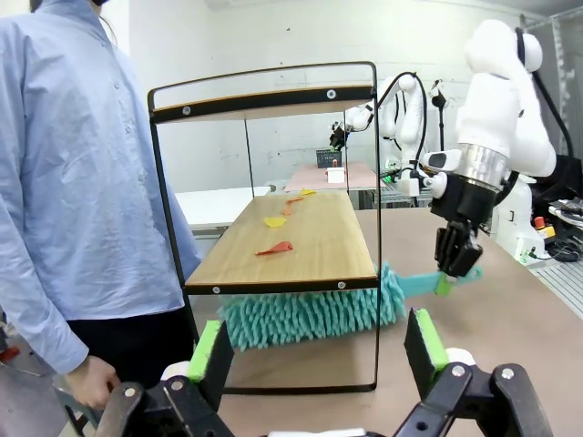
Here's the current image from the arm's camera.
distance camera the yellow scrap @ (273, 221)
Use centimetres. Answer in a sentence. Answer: Along the camera's viewing axis, the yellow scrap @ (273, 221) is 51.3 centimetres out.
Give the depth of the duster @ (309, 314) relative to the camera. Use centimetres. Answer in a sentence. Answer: The camera sees the duster @ (309, 314) at a depth of 47.8 centimetres.
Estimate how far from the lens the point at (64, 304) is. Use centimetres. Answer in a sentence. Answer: The scene depth at the point at (64, 304) is 37.9 centimetres.
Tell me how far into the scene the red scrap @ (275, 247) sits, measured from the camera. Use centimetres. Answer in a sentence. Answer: The red scrap @ (275, 247) lies at roughly 41.2 centimetres from the camera.
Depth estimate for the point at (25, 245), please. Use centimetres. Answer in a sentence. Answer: The image puts the point at (25, 245) at a depth of 32.3 centimetres.
